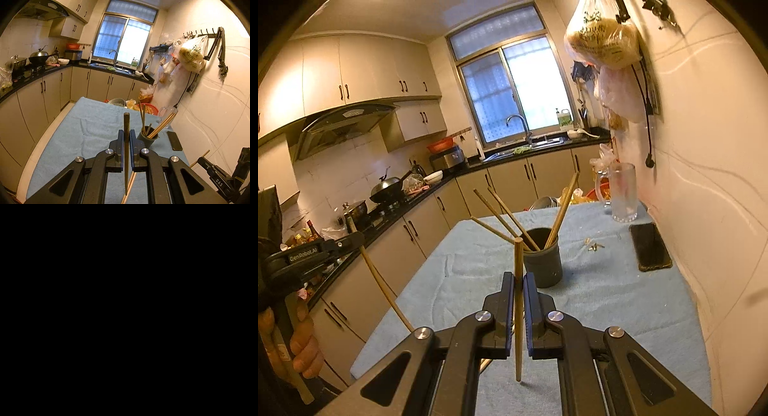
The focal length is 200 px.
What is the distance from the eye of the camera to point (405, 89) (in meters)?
1.296

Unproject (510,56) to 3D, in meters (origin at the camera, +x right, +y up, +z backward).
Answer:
(-0.067, 1.870, -1.574)

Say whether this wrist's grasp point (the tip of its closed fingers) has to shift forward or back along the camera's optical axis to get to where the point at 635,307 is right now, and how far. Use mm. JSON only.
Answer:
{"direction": "forward", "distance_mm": 145}

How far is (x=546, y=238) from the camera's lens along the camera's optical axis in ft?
1.281

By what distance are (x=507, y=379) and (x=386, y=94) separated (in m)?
1.926

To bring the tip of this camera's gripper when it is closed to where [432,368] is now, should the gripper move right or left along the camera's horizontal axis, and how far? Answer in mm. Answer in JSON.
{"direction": "left", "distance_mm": 33}

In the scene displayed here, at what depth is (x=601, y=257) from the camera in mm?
410

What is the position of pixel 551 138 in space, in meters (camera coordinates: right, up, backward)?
(0.350, 0.893, -1.852)

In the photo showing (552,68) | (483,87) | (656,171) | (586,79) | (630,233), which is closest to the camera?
(630,233)

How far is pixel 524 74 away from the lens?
167.4 centimetres

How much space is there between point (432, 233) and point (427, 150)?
4.046ft

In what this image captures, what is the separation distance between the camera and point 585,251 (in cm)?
44.2

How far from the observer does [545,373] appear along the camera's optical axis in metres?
0.229

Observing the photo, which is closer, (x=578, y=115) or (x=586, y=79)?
(x=586, y=79)

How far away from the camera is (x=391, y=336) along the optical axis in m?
0.342

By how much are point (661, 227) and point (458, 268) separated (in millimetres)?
740

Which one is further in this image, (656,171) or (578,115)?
(578,115)

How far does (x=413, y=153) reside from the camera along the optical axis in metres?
1.886

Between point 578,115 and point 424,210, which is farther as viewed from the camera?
point 578,115

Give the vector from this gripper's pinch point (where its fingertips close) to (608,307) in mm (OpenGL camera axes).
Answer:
(160, -105, -168)

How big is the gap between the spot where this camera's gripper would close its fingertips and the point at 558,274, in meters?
0.270

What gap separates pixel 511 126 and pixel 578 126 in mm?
751

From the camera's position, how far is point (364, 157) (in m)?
1.300

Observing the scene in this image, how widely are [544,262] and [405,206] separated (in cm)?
127.6

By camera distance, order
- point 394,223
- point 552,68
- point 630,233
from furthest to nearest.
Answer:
point 552,68 → point 394,223 → point 630,233

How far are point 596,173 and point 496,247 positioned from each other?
1.012 metres

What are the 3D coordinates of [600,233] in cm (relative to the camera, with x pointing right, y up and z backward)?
(21.9, -2.0, -48.0)
